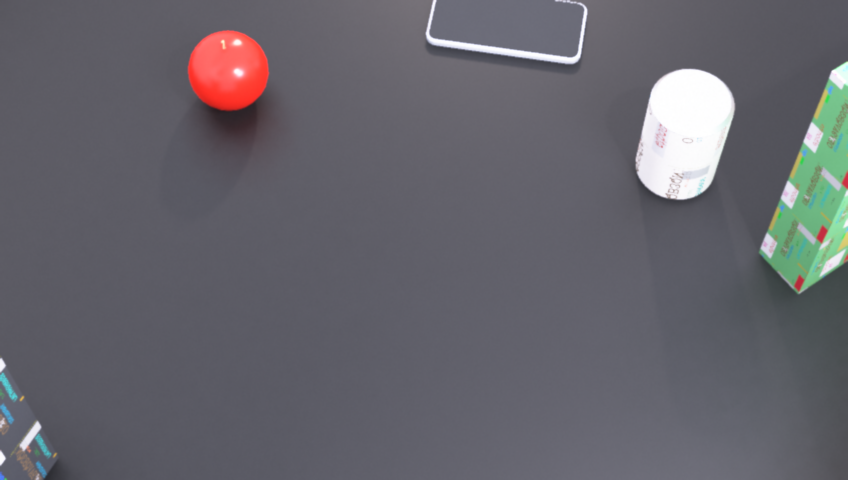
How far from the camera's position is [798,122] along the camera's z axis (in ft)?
4.53

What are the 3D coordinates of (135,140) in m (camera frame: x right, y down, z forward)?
(-0.277, -0.095, 1.370)

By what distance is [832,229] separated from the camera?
1193 mm

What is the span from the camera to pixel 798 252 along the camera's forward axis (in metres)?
1.25

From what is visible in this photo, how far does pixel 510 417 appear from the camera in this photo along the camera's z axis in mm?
1223

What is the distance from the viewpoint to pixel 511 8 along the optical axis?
1.44m

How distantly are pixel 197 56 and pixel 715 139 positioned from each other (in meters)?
0.48

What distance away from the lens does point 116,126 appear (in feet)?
4.52

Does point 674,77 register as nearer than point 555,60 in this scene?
Yes

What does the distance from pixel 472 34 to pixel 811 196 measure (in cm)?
40.2

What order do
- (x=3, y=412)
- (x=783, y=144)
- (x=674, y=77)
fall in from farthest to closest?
(x=783, y=144) > (x=674, y=77) > (x=3, y=412)

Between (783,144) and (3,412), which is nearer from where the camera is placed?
(3,412)

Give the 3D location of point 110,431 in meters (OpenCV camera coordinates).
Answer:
(-0.267, 0.163, 1.216)

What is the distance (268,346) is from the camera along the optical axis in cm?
125.8

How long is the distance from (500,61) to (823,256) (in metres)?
0.38

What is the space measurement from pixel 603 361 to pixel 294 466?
284mm

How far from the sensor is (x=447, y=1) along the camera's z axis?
4.748ft
